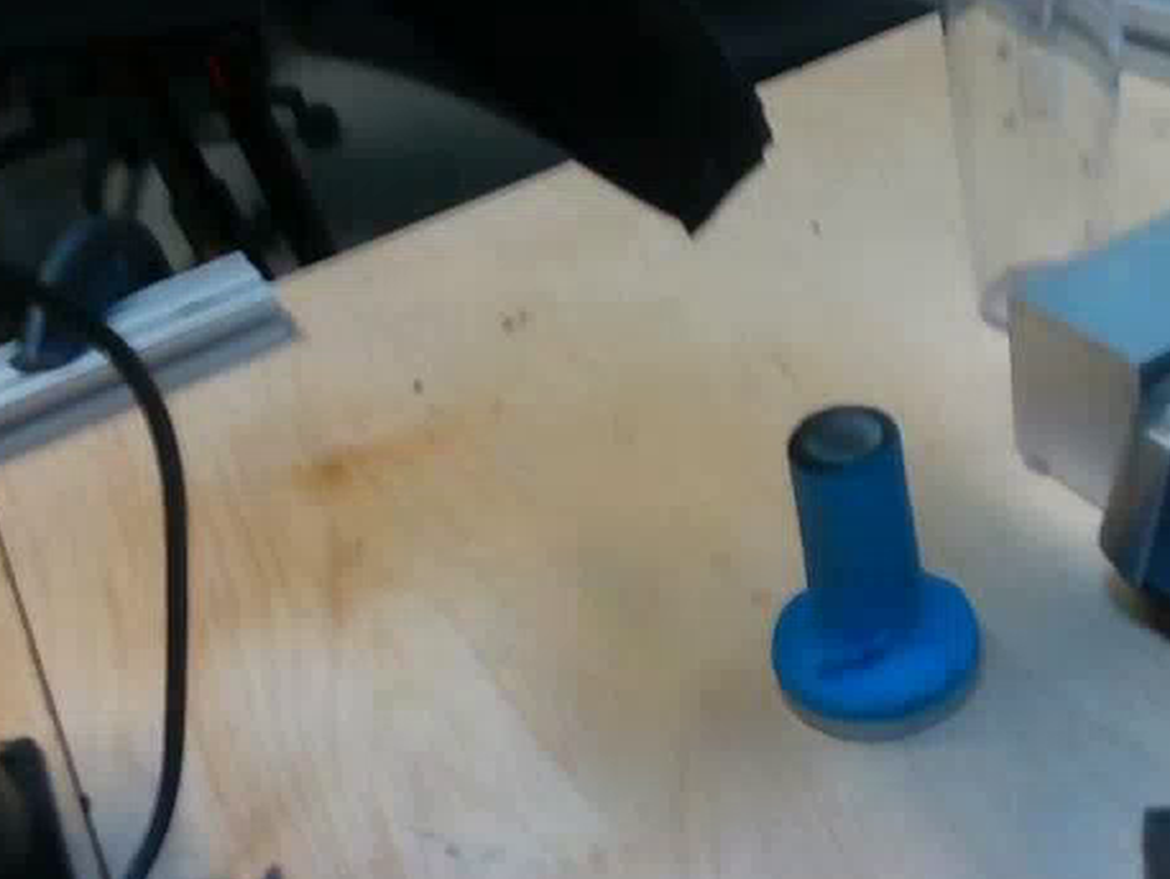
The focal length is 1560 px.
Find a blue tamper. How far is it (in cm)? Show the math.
Pixel: (877, 650)
Edge pixels: (876, 410), (876, 737)
Size in the image = 737 − 410 = 327 px
True size ≈ 7.6 cm
Distance = focal length × true size / size in the image = 1560 × 7.6 / 327 = 36.3 cm
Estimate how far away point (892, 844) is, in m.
0.34
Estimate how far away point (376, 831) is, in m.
0.37
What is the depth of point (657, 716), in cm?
38.5
